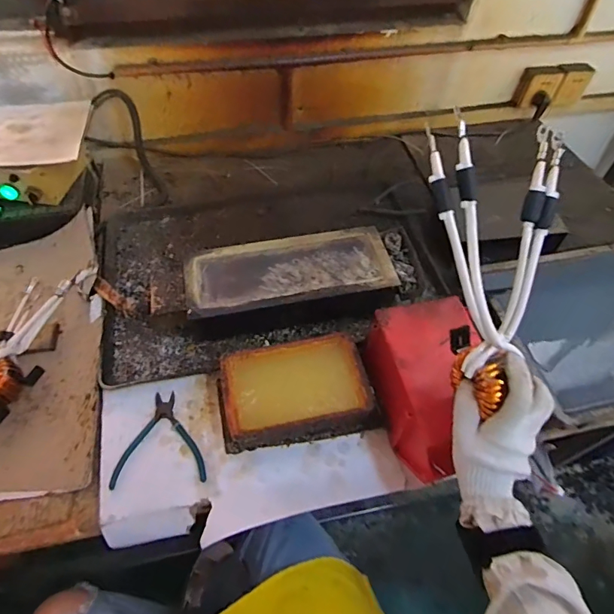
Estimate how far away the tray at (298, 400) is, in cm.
63.3
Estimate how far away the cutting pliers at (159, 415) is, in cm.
62.0
